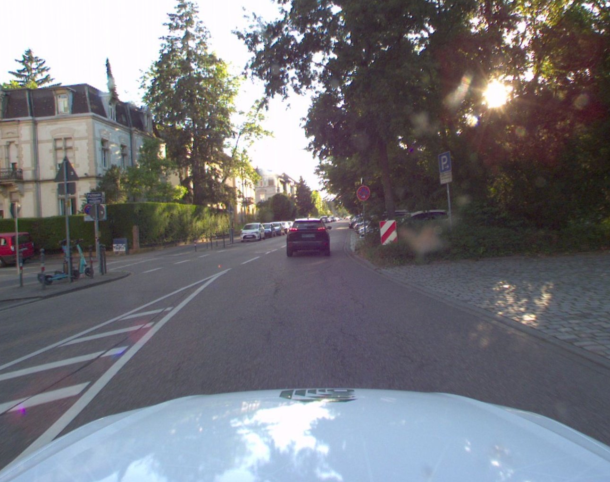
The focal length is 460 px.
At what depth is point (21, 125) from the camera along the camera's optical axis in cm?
3517

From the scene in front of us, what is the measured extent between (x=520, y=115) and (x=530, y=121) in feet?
1.98

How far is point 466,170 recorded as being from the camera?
1446cm

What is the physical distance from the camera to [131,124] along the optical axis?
136ft

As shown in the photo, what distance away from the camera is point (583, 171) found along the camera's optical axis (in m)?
13.6

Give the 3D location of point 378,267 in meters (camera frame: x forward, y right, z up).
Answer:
(13.76, 2.20, -0.76)

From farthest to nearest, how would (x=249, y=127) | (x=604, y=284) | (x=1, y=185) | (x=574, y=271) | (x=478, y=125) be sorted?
(x=249, y=127) → (x=1, y=185) → (x=478, y=125) → (x=574, y=271) → (x=604, y=284)

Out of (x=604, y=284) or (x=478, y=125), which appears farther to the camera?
(x=478, y=125)

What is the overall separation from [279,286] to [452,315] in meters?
4.52

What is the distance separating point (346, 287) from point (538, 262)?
560 cm

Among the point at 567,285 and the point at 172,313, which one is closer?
the point at 172,313

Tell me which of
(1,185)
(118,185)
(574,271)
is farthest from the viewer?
(1,185)

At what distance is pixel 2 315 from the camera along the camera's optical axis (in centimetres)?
901

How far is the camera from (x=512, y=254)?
535 inches

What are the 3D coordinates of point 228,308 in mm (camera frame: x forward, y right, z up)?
(8105, -1342, -1146)

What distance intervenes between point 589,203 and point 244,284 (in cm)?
1035

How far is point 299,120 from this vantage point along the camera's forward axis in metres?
15.9

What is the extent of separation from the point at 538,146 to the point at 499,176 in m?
2.38

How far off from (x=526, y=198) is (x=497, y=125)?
8.68ft

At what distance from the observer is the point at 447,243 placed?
1373 centimetres

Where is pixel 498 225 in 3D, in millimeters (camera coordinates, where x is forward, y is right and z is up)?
(14946, 6364, 519)

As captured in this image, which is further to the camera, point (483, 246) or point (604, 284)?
point (483, 246)

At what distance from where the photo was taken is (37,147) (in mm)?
35526
